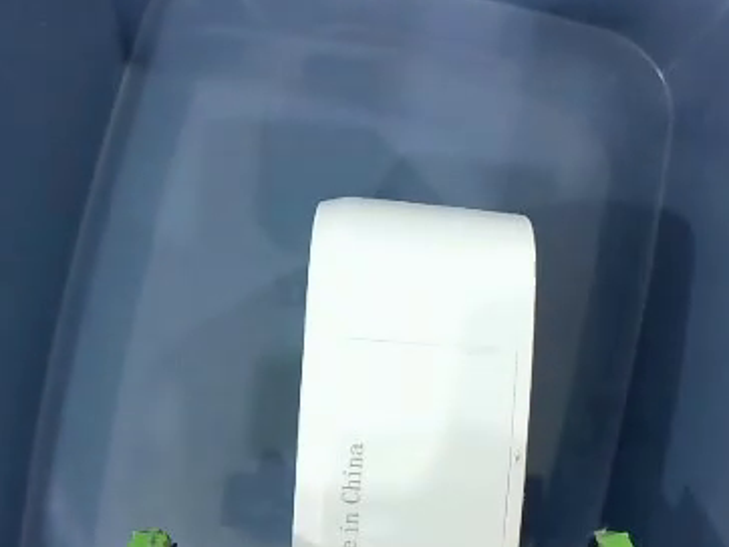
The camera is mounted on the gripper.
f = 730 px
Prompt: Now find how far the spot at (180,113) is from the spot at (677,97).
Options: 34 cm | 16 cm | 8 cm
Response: 16 cm

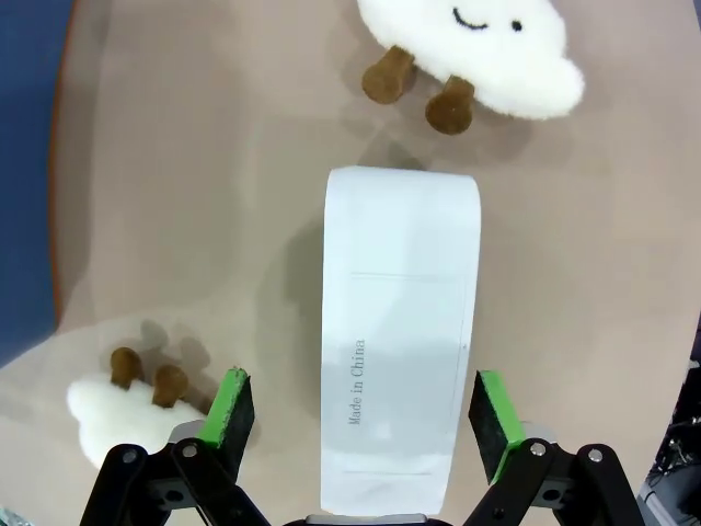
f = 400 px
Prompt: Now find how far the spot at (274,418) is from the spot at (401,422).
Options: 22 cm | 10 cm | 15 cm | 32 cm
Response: 10 cm

